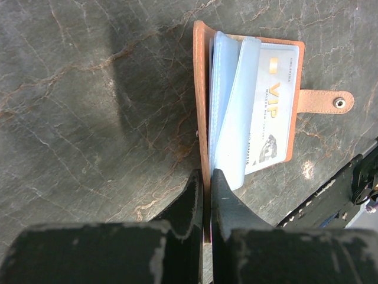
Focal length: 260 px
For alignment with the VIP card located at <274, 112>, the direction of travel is right.
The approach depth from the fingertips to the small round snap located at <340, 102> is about 8.7 cm.
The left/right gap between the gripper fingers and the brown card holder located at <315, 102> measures 9.6 cm right.
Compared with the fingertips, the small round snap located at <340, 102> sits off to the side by 11.6 cm right.
